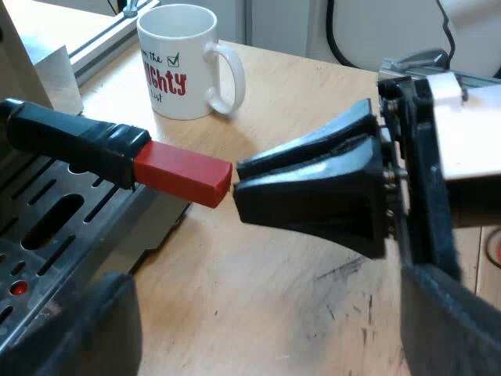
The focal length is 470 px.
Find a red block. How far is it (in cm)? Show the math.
Location: (182, 172)
Opposite edges: (134, 160), (229, 187)
Apparent size = sqrt((229 - 134)^2 + (187 - 160)^2) = 99 px
Real size: about 4.9 cm
Distance = focal length * real size / apparent size = 470 * 4.9 / 99 = 23.3 cm
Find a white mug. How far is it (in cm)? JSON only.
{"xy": [178, 59], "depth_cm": 47.0}
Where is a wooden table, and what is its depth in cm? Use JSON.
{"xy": [258, 298], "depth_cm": 35.9}
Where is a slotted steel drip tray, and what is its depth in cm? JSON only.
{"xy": [47, 227], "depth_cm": 33.9}
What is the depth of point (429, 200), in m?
0.171
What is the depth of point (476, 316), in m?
0.089
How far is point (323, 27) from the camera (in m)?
1.392
